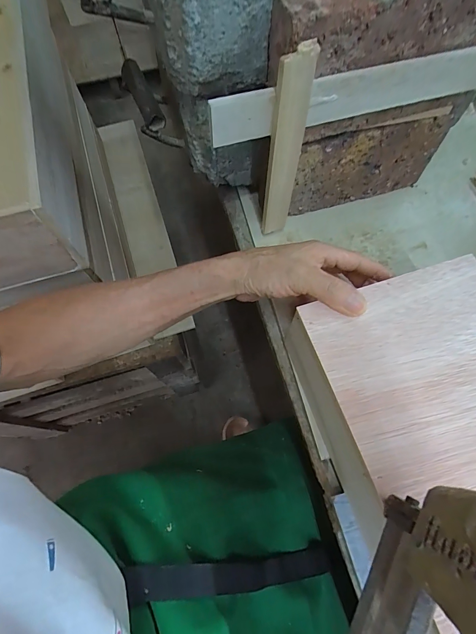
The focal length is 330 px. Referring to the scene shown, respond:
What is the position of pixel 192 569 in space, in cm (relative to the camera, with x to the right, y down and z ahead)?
(-4.0, 22.0, 28.6)

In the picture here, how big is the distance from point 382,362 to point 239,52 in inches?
10.51

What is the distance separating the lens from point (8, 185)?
0.390 metres

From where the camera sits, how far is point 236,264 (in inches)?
11.22

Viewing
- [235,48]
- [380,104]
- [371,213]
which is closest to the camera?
[235,48]

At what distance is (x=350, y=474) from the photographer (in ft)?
0.956

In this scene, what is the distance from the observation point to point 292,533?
35.2cm

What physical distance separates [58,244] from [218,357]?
772mm

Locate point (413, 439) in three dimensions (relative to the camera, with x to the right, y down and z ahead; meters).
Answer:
(0.121, 0.084, 0.227)

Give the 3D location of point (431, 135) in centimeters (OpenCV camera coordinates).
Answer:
(21.2, -19.9, 36.1)

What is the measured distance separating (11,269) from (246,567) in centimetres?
35.8

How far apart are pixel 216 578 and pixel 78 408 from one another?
66.1 centimetres

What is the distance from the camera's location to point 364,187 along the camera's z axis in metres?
0.406

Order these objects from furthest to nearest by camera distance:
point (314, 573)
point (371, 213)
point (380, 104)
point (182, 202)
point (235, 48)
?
1. point (182, 202)
2. point (371, 213)
3. point (314, 573)
4. point (380, 104)
5. point (235, 48)

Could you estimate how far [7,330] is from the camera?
27.3 centimetres

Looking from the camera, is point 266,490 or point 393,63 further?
point 266,490

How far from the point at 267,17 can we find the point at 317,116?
7.8 centimetres

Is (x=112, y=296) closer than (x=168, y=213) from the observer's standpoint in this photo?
Yes

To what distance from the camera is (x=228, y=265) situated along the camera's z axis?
28.7cm

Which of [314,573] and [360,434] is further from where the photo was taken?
[314,573]

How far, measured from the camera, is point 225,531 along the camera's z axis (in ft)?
1.074

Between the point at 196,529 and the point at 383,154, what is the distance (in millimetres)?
444

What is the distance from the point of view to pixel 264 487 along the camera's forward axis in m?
0.356
